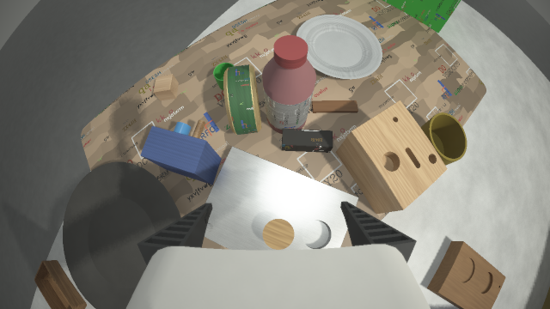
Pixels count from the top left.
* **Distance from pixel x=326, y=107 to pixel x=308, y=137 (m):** 0.063 meters
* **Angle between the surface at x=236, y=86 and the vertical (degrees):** 81 degrees
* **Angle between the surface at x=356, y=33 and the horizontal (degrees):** 25 degrees
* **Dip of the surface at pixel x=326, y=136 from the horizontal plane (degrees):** 0 degrees
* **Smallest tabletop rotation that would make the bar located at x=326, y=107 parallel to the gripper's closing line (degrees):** 1 degree
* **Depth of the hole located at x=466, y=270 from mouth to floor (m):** 0.003 meters
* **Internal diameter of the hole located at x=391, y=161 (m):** 0.022 meters
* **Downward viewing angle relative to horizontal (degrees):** 74 degrees
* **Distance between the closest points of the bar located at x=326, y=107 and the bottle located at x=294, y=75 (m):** 0.009 meters
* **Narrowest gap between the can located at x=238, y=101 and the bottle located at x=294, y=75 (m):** 0.008 meters
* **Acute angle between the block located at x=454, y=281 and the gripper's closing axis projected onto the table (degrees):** 37 degrees
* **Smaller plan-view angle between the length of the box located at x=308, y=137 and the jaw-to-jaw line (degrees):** 3 degrees
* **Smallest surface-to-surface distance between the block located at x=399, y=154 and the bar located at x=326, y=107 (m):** 0.031 meters
